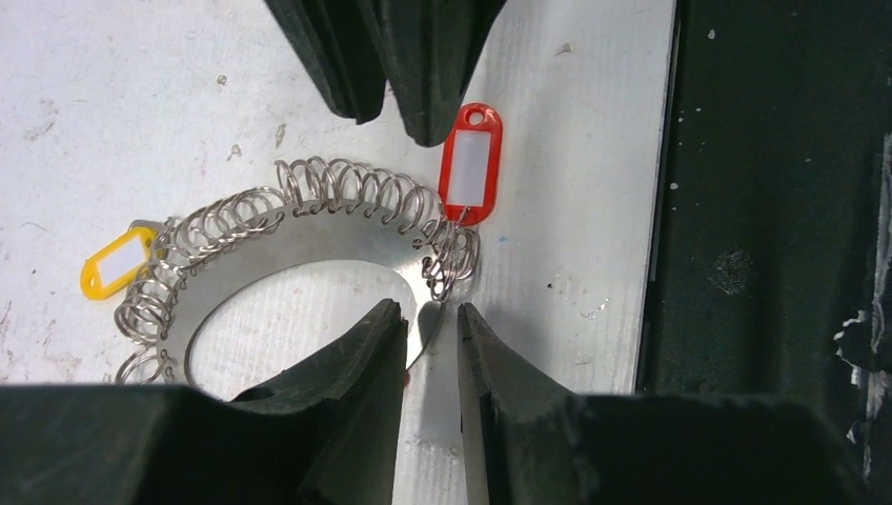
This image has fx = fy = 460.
Q1. Relative to the gripper in the camera image, which side does the yellow tag at (113, 265) leave unoccupied, right or left?
A1. right

Q2. If y increases upward from the bottom of the image, is the y of the red tag at (472, 147) minus the y of the yellow tag at (113, 265) positive or negative?
A2. positive

Q3. With pixel rows counted downward from the top edge, which has the larger row number, the red tag at (472, 147) or the yellow tag at (113, 265)?
A3. the yellow tag

Q4. Sweeping the red tag at (472, 147) closer to the yellow tag at (113, 265): fingers go on which side of the red tag at (472, 147), right or left, in the camera view?
A4. right

